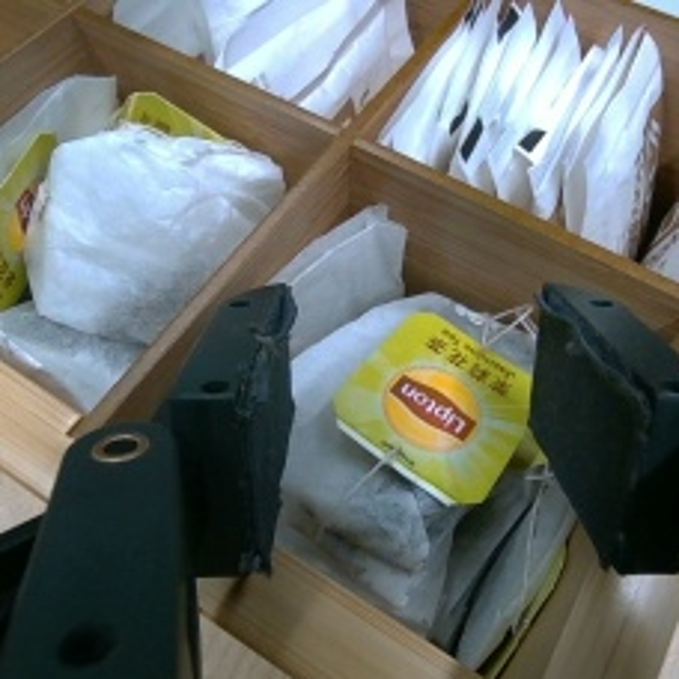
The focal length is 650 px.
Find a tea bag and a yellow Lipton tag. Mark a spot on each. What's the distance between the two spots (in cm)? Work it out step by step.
Tea bag: pixel (162, 198), depth ~ 11.9 cm
Yellow Lipton tag: pixel (433, 400), depth ~ 10.6 cm
Gap in the image plane ~ 6.1 cm
Depth gap = 11.9 - 10.6 = 1.3 cm
Distance = sqrt(gap in the image plane**2 + depth gap**2) = sqrt(6.1**2 + 1.3**2) = 6.2 cm
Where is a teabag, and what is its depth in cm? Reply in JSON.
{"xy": [72, 108], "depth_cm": 12.4}
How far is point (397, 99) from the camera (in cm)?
12.5
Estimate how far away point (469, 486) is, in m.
0.097
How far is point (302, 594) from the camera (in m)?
0.081
